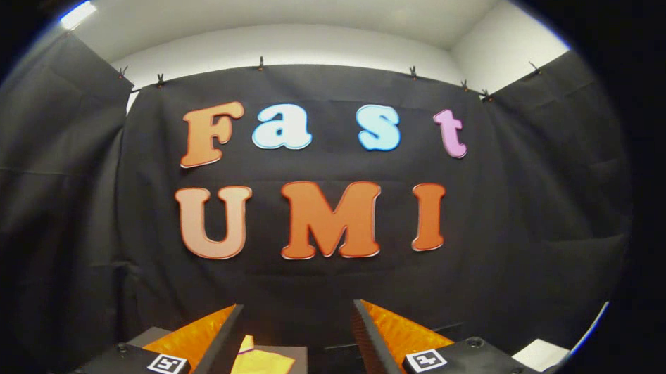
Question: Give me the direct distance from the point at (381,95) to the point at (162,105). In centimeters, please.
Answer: Roughly 106.2 cm.

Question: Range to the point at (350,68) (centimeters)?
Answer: Close to 104.5 cm.

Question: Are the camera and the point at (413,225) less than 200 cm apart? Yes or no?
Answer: yes

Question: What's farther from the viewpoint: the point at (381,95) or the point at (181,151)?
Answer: It's the point at (381,95).

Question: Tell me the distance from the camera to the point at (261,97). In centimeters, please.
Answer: Depth: 90.8 cm.

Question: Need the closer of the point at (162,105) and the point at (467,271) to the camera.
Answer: Going with the point at (162,105).

